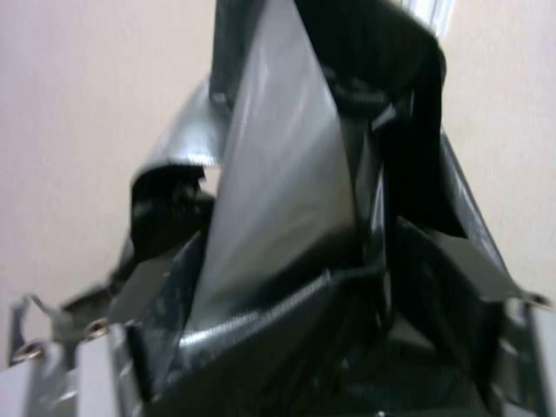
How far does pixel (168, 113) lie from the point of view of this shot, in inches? About 12.9 inches.
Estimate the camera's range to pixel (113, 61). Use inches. I'd say 13.6 inches.
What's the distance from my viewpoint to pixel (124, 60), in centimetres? 34.2 centimetres.
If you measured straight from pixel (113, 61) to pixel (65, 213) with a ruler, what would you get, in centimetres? About 16.2 centimetres.
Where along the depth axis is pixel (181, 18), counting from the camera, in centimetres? Looks like 32.1 centimetres.
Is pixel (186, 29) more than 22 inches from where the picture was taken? No
